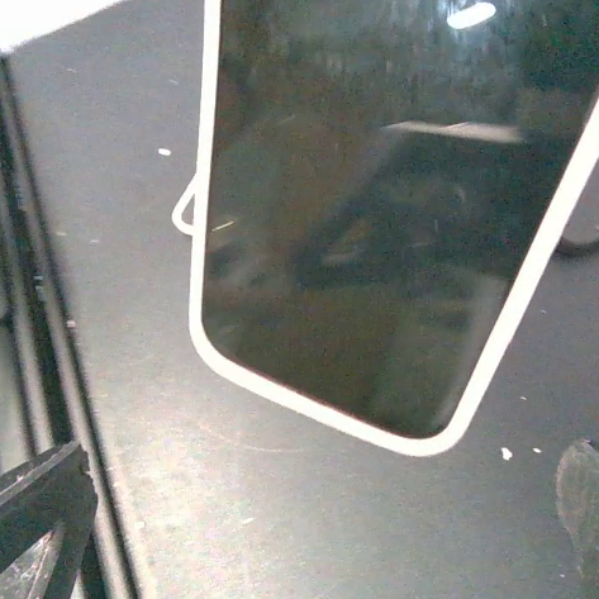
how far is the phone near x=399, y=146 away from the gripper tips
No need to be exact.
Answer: 0.06 m.
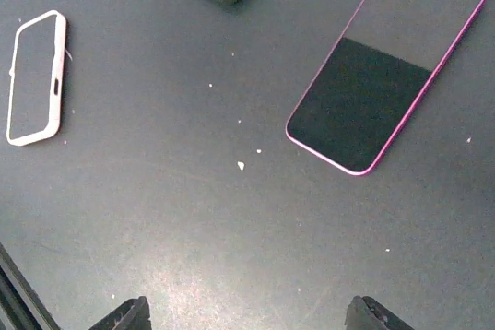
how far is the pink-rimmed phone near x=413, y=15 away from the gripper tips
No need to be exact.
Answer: 0.24 m.
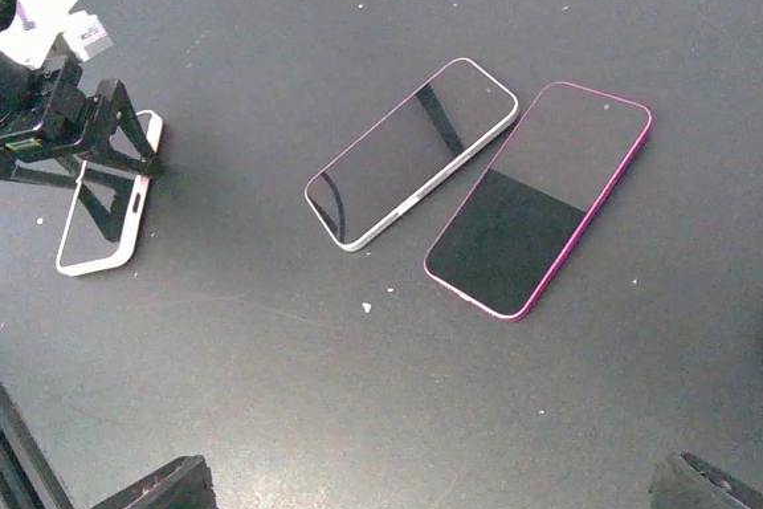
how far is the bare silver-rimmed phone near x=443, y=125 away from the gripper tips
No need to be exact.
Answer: 0.29 m.
